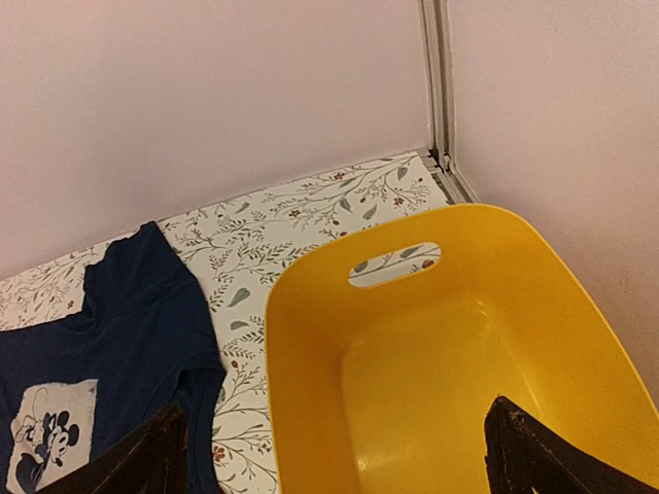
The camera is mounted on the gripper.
gap fingertips the clothing seen at column 88, row 375 ... 0.430 metres
